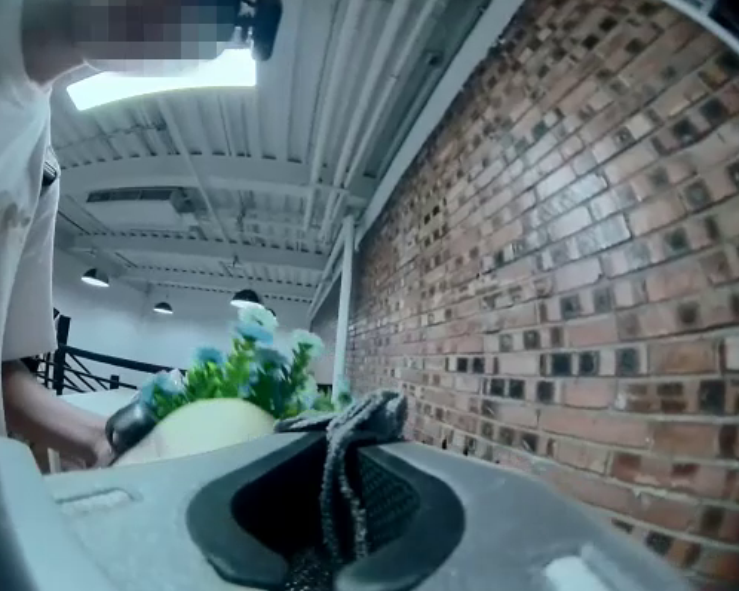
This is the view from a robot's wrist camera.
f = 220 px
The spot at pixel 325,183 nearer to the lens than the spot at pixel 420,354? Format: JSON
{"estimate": false}

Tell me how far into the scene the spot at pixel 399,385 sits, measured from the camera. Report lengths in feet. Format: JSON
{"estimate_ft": 3.4}

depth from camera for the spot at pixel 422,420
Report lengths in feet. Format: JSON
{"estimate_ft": 2.7}

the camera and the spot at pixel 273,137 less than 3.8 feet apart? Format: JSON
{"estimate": false}

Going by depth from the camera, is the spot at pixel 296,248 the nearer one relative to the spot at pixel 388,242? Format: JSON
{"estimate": false}

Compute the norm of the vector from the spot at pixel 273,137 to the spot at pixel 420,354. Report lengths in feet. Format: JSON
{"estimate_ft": 6.6}

